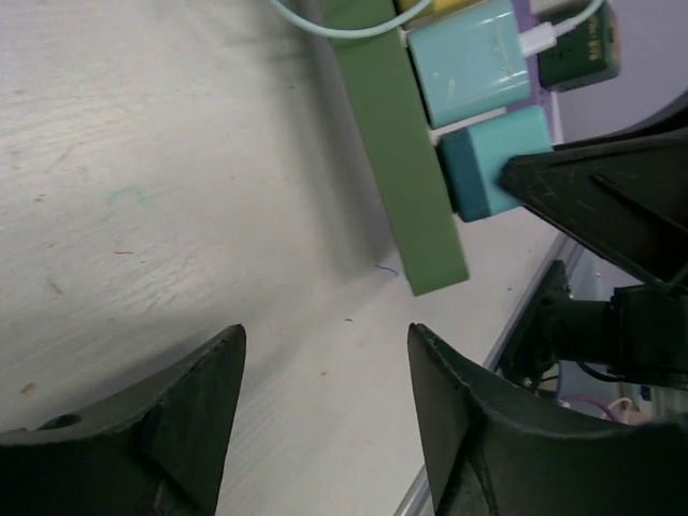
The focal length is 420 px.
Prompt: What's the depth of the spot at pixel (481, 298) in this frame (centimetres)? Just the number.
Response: 35.3

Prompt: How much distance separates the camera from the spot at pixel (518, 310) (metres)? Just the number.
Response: 0.416

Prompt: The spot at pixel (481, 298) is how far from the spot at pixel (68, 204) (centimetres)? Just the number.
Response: 30.3

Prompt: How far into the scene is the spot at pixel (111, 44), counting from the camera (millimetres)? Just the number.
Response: 139

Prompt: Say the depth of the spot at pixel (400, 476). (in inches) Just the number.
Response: 10.2

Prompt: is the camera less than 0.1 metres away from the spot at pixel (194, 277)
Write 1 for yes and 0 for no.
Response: 0

